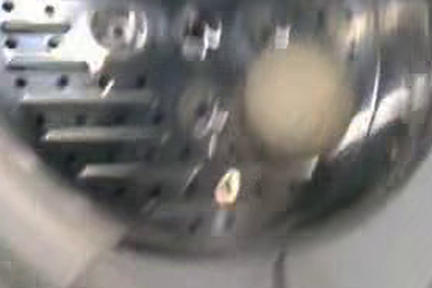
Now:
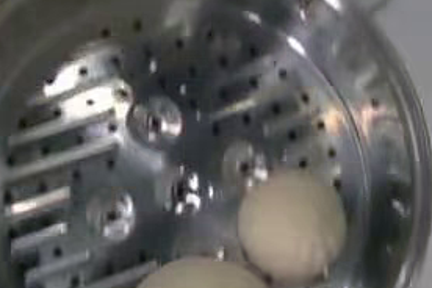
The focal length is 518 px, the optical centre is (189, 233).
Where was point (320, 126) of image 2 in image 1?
[350, 20]
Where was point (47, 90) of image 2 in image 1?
out of view
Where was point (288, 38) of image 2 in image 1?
out of view
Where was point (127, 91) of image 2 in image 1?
out of view
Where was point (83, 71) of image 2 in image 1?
out of view
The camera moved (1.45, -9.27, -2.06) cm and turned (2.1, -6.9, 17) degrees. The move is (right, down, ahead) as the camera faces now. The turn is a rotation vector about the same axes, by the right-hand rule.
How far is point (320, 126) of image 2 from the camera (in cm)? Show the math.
Match in image 1: (350, 20)
Lens distortion: small
Corrected for the turn = (350, 20) rotated by (-2.1, 6.9, -17) degrees = (348, -14)
Disparity in y = -14 − 126 = -140 px
Pixels from centre = -14 − 233 = -247 px
Depth = (focal length × move down − pixels from centre × move ahead) / disparity = (518 × (-9.27) − (-247) × (-2.06)) / (-140) = (-4801.86 − 508.82) / (-140) = -5310.68 / (-140) = 37.9 cm
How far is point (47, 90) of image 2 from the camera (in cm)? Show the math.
Match in image 1: out of view, so can't triangulate
Depth by eye ≈ 36.7 cm
